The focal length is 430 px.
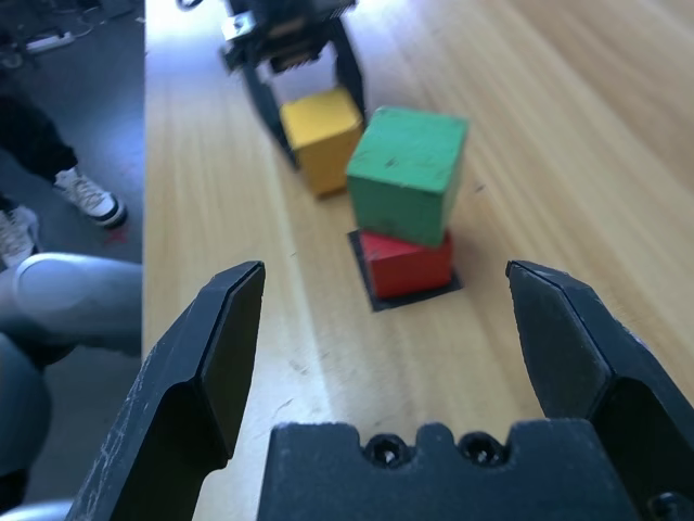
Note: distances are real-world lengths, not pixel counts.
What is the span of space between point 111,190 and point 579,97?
1523 millimetres

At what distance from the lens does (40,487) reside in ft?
3.159

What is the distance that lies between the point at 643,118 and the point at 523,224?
11.7 cm

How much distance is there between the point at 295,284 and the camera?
0.790 feet

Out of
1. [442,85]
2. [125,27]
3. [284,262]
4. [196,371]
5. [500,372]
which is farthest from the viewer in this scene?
[125,27]

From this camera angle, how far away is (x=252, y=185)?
286mm

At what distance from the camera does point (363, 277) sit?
9.37 inches

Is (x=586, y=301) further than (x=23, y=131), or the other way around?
(x=23, y=131)

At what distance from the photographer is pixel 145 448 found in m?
0.066

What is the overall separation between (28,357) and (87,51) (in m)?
2.118

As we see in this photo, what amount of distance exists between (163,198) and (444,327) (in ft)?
0.665

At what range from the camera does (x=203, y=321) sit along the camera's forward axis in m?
0.089

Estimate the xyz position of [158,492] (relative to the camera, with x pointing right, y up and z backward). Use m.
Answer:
(-0.030, -0.038, -0.069)

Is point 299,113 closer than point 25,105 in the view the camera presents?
Yes

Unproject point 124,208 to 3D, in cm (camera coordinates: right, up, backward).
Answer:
(-72.5, 16.3, -140.8)

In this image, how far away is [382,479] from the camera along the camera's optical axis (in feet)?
0.179

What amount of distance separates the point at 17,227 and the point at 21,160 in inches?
8.76

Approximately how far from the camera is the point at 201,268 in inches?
10.02

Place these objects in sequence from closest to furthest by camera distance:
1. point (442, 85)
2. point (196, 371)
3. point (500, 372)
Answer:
point (196, 371) < point (500, 372) < point (442, 85)

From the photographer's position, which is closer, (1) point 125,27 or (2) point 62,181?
(2) point 62,181

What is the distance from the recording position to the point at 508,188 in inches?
10.14

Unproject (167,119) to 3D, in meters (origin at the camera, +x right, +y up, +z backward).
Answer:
(-0.137, 0.108, -0.333)

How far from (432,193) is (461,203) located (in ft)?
0.326
